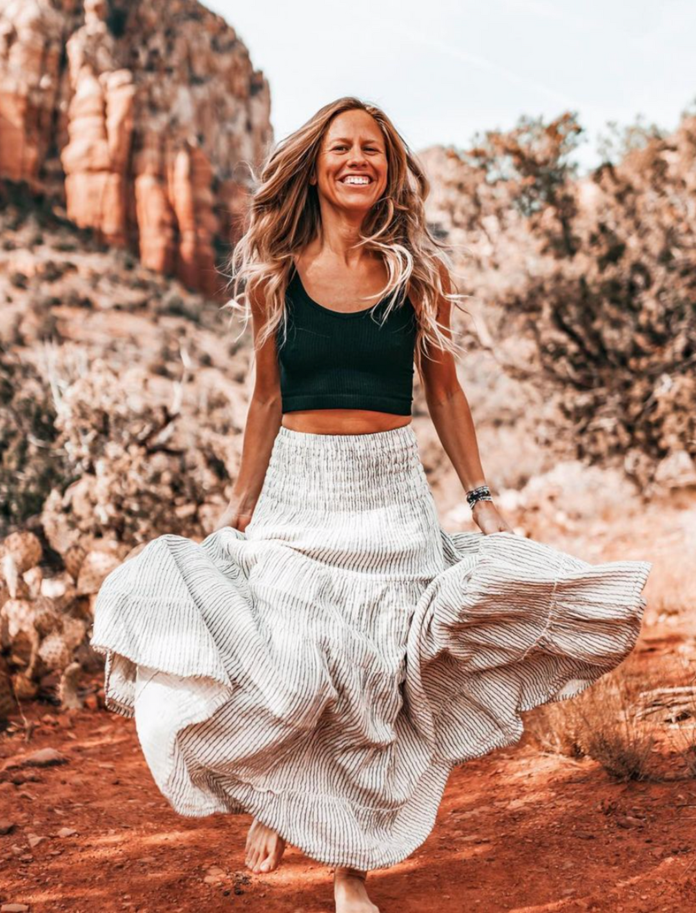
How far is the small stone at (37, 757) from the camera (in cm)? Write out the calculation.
Edge pixels: (0, 768), (65, 756)
Physical size ~ 27.7 cm
Size in pixels = sqrt((65 - 0)**2 + (768 - 756)**2) = 66 px
Focal length ~ 880 px
Depth = focal length * physical size / size in pixels = 880 * 27.7 / 66 = 369.3 cm
